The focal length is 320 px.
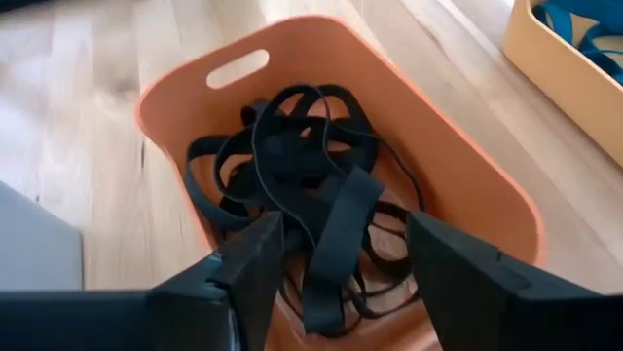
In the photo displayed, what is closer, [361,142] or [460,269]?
[460,269]

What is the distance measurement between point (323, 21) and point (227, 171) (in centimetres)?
11.8

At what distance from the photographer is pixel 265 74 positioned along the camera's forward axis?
23.3cm

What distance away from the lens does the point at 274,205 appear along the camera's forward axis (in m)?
0.185

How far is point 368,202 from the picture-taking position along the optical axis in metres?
0.166

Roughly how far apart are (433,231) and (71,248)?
0.244 m

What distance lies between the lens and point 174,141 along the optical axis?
20.9 cm

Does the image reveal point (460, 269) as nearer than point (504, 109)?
Yes

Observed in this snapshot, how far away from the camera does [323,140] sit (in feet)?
0.667

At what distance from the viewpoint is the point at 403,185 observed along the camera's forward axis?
0.721 ft

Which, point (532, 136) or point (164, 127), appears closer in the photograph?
point (164, 127)

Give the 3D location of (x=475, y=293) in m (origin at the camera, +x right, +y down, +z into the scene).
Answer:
(0.035, 0.025, 0.067)

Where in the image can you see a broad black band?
[335,234]

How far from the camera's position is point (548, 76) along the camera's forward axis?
245mm

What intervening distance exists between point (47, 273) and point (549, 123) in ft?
1.200

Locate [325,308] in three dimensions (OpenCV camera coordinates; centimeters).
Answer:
(0.7, 6.7, 15.9)

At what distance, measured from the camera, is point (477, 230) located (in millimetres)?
171

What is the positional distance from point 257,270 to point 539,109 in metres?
0.279
